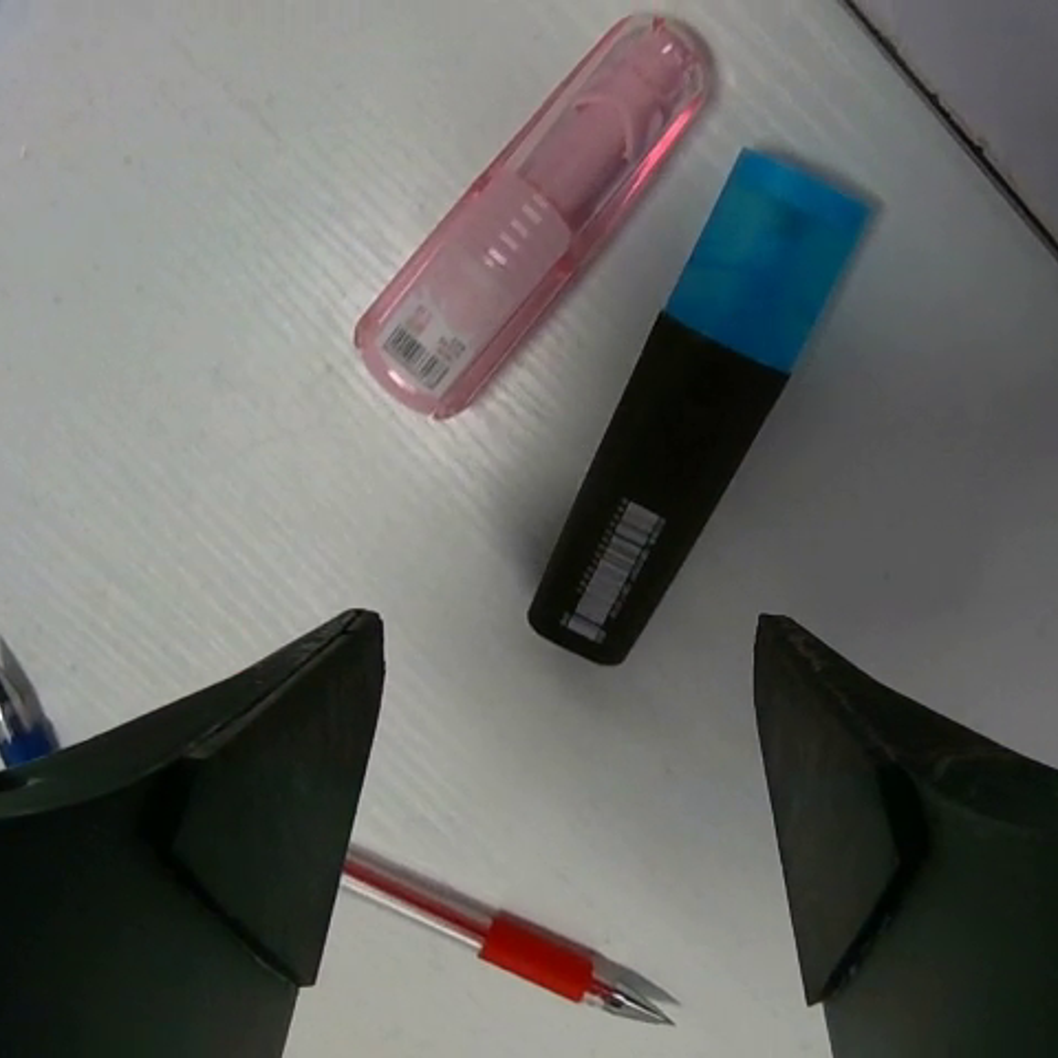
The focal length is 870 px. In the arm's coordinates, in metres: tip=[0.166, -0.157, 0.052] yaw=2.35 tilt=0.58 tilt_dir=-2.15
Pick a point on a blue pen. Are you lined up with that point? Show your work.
Blue pen: at (27, 739)
Where the gripper would land: (595, 565)
Error right in the picture ≈ -0.153 m
Error up in the picture ≈ -0.060 m
Picture right, in the arm's axes = (cos(yaw), sin(yaw)) = (cos(2.35), sin(2.35)) = (-0.703, 0.711)
Picture up, in the arm's axes = (-sin(yaw), cos(yaw)) = (-0.711, -0.703)
Move = error right × picture right + error up × picture up = -0.153 × (-0.703, 0.711) + (-0.060) × (-0.711, -0.703) = (0.150, -0.067) m
Goal = tip + move = (0.166, -0.157) + (0.150, -0.067) = (0.316, -0.224) m
Length of the move = √(0.150² + (-0.067)²) = 0.164 m
Lined up (within 0.02 m)? 0.164 ≥ 0.02, so no
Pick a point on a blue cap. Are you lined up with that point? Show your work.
Blue cap: at (781, 232)
Where the gripper would land: (595, 565)
Error right in the picture ≈ 0.035 m
Error up in the picture ≈ 0.067 m
Picture right, in the arm's axes = (cos(yaw), sin(yaw)) = (cos(2.35), sin(2.35)) = (-0.703, 0.711)
Picture up, in the arm's axes = (-sin(yaw), cos(yaw)) = (-0.711, -0.703)
Move = error right × picture right + error up × picture up = 0.035 × (-0.703, 0.711) + 0.067 × (-0.711, -0.703) = (-0.072, -0.022) m
Goal = tip + move = (0.166, -0.157) + (-0.072, -0.022) = (0.094, -0.179) m
Length of the move = √((-0.072)² + (-0.022)²) = 0.075 m
Lined up (within 0.02 m)? 0.075 ≥ 0.02, so no
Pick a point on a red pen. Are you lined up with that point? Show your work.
Red pen: at (508, 942)
Where the gripper would land: (595, 565)
Error right in the picture ≈ -0.023 m
Error up in the picture ≈ -0.108 m
Picture right, in the arm's axes = (cos(yaw), sin(yaw)) = (cos(2.35), sin(2.35)) = (-0.703, 0.711)
Picture up, in the arm's axes = (-sin(yaw), cos(yaw)) = (-0.711, -0.703)
Move = error right × picture right + error up × picture up = -0.023 × (-0.703, 0.711) + (-0.108) × (-0.711, -0.703) = (0.093, 0.060) m
Goal = tip + move = (0.166, -0.157) + (0.093, 0.060) = (0.259, -0.097) m
Length of the move = √(0.093² + 0.060²) = 0.111 m
Lined up (within 0.02 m)? 0.111 ≥ 0.02, so no
